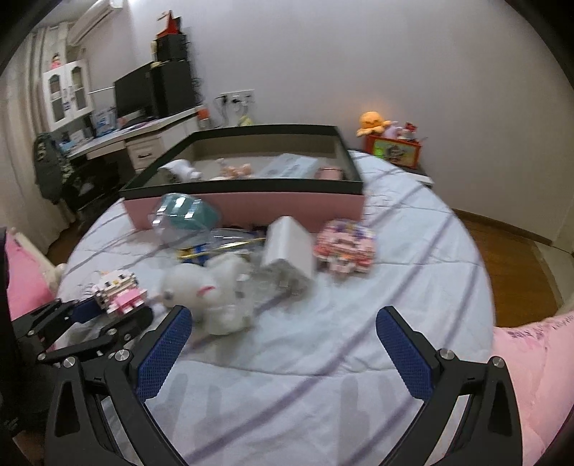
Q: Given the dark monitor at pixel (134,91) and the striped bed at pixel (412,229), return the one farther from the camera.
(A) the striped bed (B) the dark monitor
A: B
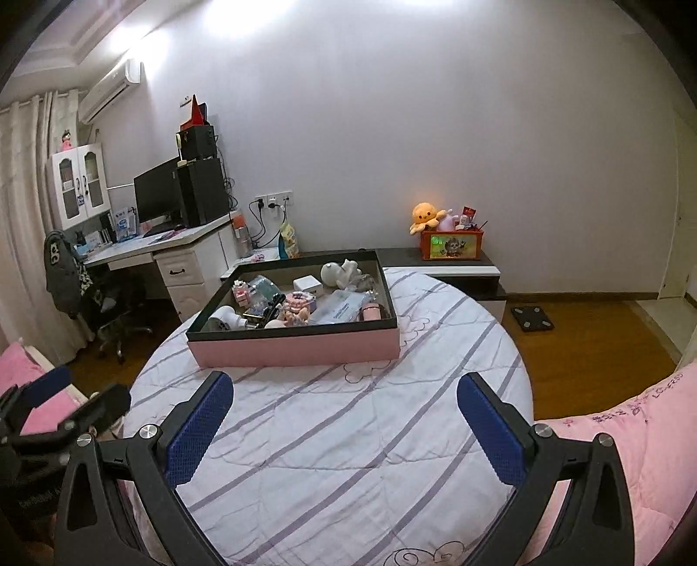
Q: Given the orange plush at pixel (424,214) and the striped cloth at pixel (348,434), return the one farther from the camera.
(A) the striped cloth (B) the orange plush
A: B
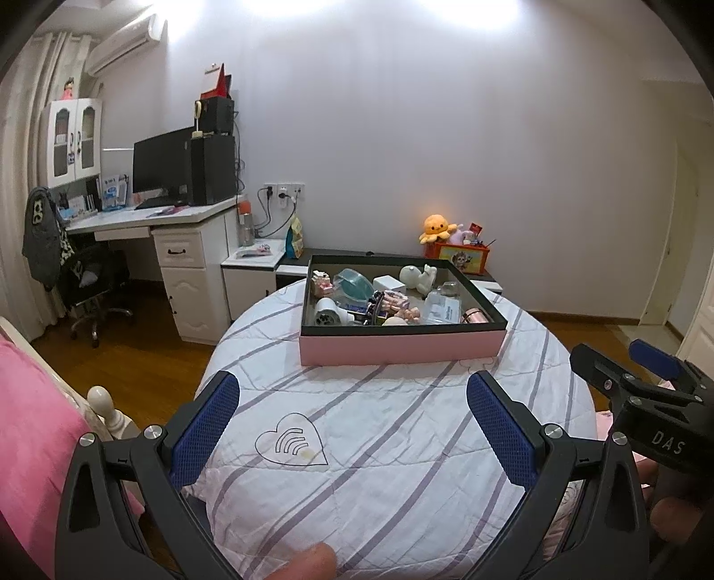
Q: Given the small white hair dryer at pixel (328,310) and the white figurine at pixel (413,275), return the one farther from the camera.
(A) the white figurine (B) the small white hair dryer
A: A
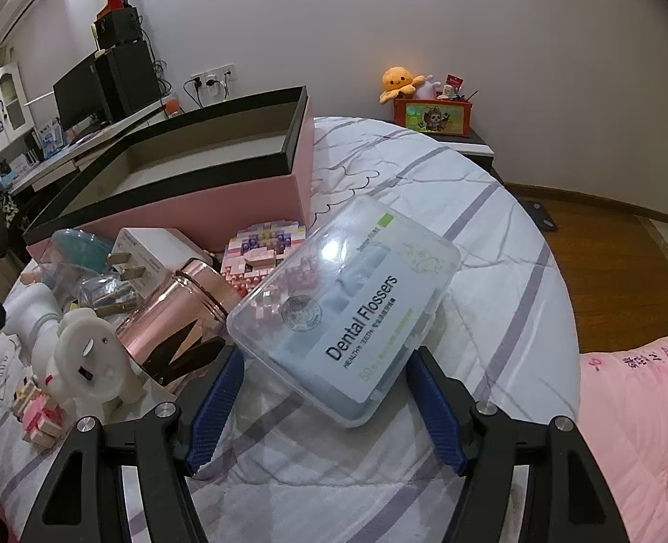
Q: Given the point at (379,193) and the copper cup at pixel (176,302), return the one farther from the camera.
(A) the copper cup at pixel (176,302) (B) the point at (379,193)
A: B
